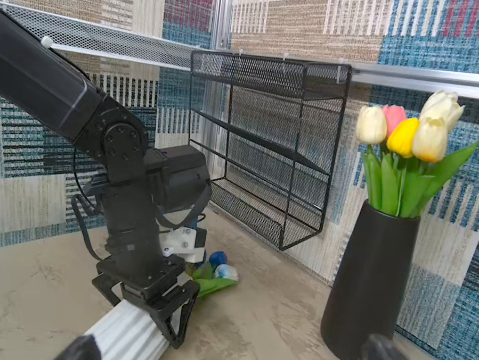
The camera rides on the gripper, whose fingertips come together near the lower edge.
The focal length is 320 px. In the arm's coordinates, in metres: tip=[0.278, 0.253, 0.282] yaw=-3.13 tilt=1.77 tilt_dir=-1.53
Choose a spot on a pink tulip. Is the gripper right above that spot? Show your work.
Pink tulip: at (394, 113)
Going straight down, the gripper lands: below the image
Error right in the image ~ 0.199 m
Error up in the image ~ 0.319 m
Image right, in the arm's axes = (cos(yaw), sin(yaw)) = (cos(-3.13), sin(-3.13)) = (-1.000, -0.012)
Image up, in the arm's axes = (-sin(yaw), cos(yaw)) = (0.012, -1.000)
Move = error right * image right + error up * image up = 0.199 * (-1.000, -0.012) + 0.319 * (0.012, -1.000) = (-0.195, -0.321) m
New position = tip + move = (0.278, 0.253) + (-0.195, -0.321) = (0.083, -0.068) m
Length of the move = sqrt((-0.195)**2 + (-0.321)**2) = 0.376 m
Lined up (within 0.02 m)? 0.376 >= 0.02, so no
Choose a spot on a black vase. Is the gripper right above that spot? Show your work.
Black vase: at (372, 275)
Going straight down, the gripper lands: below the image
Error right in the image ~ 0.210 m
Error up in the image ~ 0.293 m
Image right, in the arm's axes = (cos(yaw), sin(yaw)) = (cos(-3.13), sin(-3.13)) = (-1.000, -0.012)
Image up, in the arm's axes = (-sin(yaw), cos(yaw)) = (0.012, -1.000)
Move = error right * image right + error up * image up = 0.210 * (-1.000, -0.012) + 0.293 * (0.012, -1.000) = (-0.206, -0.296) m
New position = tip + move = (0.278, 0.253) + (-0.206, -0.296) = (0.072, -0.043) m
Length of the move = sqrt((-0.206)**2 + (-0.296)**2) = 0.361 m
Lined up (within 0.02 m)? 0.361 >= 0.02, so no
